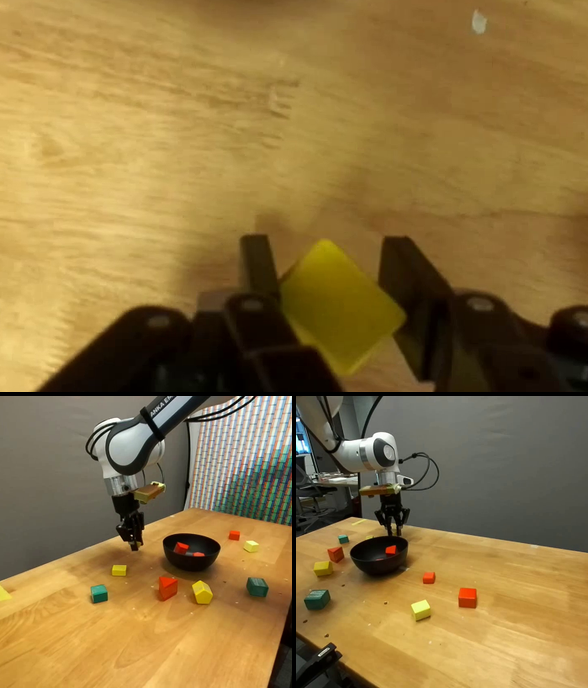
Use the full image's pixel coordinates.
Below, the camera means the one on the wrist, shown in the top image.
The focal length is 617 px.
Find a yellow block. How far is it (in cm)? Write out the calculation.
Pixel: (343, 309)
Endpoints: (294, 264), (378, 349)
Size in pixels = sqrt((378 - 294)**2 + (349 - 264)**2) = 120 px
True size ~ 2.9 cm
Distance from the camera = focal length * true size / size in pixels = 617 * 2.9 / 120 = 14.9 cm
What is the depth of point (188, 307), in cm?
20.9
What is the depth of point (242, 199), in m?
0.203
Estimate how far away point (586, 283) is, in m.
0.200
